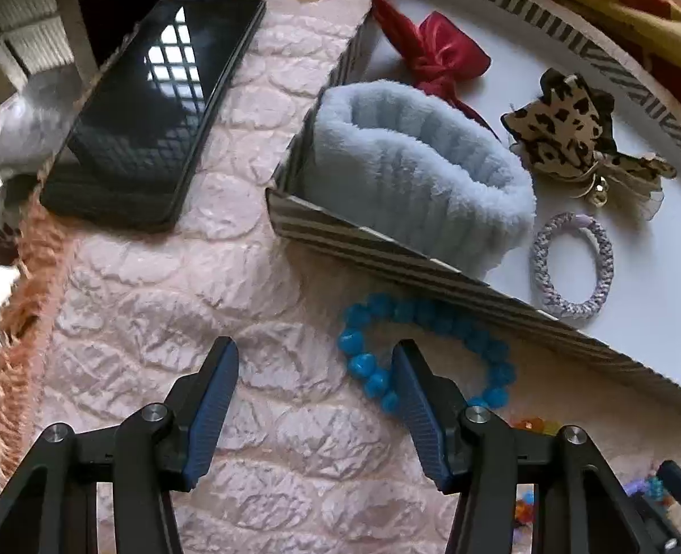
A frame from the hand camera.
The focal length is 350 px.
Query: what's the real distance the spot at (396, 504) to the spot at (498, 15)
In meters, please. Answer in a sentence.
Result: It comes to 0.296 meters.
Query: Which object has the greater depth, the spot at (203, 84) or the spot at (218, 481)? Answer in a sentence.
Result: The more distant is the spot at (203, 84).
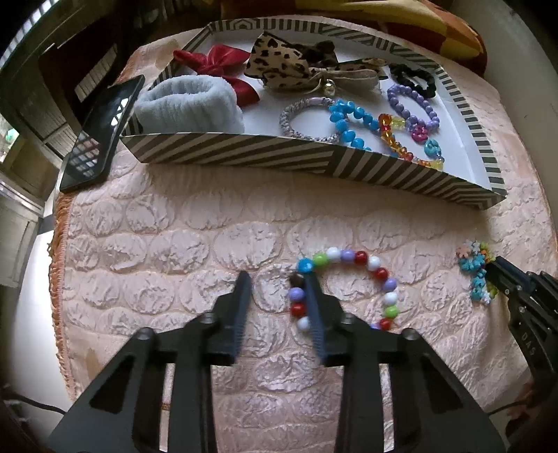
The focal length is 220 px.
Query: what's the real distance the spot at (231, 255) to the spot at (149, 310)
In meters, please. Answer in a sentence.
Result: It comes to 0.068 meters.
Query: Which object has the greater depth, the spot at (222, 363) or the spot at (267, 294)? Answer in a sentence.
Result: The more distant is the spot at (267, 294).
